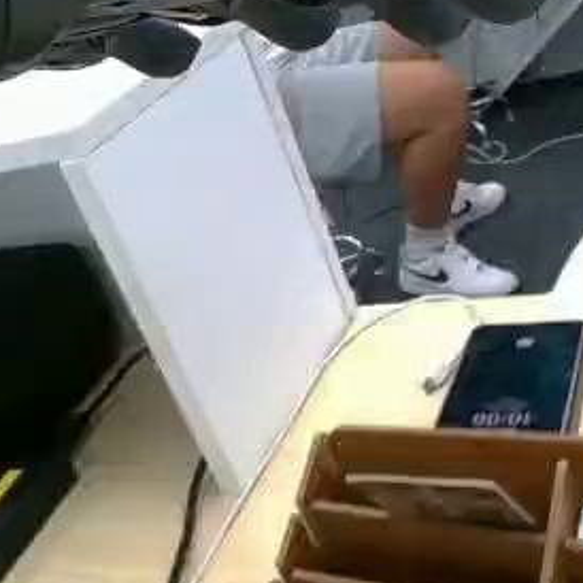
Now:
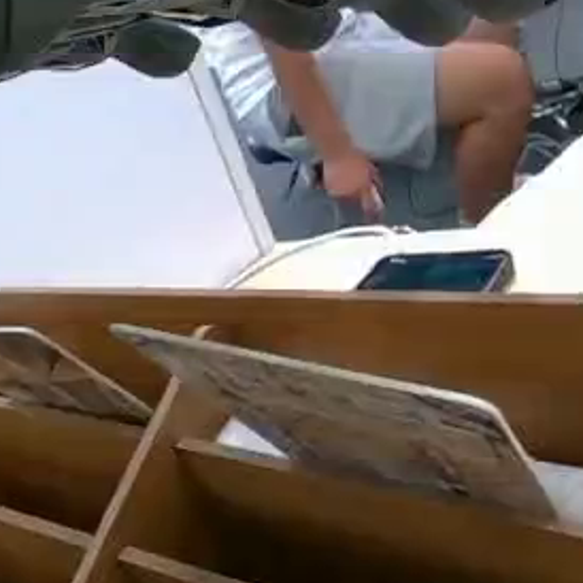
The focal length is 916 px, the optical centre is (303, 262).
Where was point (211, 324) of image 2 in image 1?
[565, 459]
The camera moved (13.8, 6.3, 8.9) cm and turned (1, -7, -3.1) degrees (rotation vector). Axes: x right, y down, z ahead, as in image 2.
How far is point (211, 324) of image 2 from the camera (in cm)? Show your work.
Same point in image 1: (565, 459)
Lens distortion: small
Without the rotation = (565, 459) rotated by (-1, 7, 3.1) degrees = (680, 502)
Shift in x = 680 − 211 = 469 px
Pixels from centre = 680 − 303 = 377 px
Depth = (focal length × move right − pixels from centre × move ahead) ÷ shift = (916 × 13.8 − 377 × 8.9) ÷ 469 = (12640.8 − 3355.3) ÷ 469 = 9285.5 ÷ 469 = 19.8 cm
